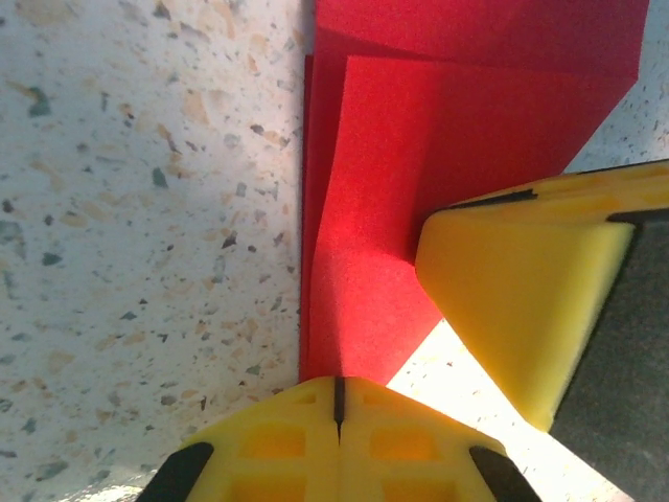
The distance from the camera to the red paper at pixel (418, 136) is 8.0cm.
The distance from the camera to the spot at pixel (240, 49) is 6.2cm.
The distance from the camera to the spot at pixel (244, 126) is 6.6cm.
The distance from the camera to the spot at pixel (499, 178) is 9.6cm.
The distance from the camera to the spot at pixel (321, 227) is 7.7cm.
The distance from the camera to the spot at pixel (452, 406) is 12.1cm.
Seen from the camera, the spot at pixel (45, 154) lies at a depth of 5.4cm.
